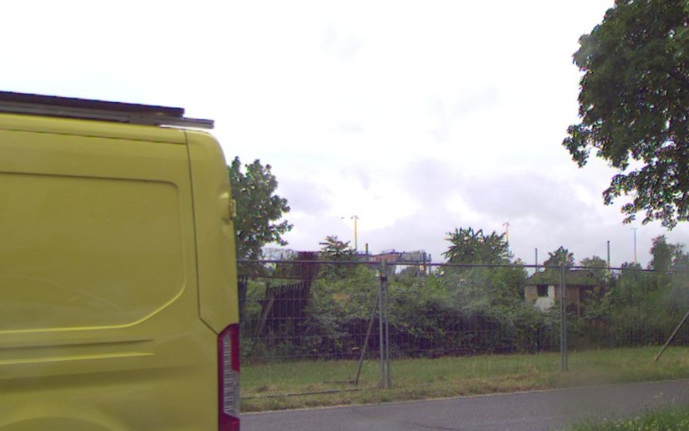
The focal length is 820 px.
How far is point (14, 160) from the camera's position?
12.9ft

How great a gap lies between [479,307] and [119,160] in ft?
61.9

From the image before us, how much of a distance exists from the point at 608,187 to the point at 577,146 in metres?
3.70

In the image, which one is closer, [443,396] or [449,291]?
[443,396]

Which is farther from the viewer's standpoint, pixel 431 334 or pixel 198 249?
pixel 431 334

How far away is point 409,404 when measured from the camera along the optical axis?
981cm

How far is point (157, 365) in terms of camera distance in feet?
13.8

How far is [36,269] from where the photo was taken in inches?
155

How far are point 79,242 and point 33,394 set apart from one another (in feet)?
2.38

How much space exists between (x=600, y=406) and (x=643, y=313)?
17.9 meters

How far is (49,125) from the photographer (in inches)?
159

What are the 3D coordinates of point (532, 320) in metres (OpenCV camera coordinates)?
(5.27, 2.83, 22.52)

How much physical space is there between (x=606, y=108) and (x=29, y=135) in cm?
2811

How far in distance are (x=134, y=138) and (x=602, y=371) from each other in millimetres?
10521

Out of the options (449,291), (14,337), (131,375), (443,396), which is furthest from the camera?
(449,291)

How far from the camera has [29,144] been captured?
13.0 ft

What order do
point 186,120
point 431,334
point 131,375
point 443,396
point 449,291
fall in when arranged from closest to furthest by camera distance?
point 131,375 < point 186,120 < point 443,396 < point 431,334 < point 449,291

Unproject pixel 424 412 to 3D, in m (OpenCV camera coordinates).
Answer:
(0.92, 2.17, 9.21)

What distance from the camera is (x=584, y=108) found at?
30728mm

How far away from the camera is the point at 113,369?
408cm

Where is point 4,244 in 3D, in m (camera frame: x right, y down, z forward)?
(-1.59, 0.13, 3.88)

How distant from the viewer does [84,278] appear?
404cm

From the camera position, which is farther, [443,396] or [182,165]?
[443,396]
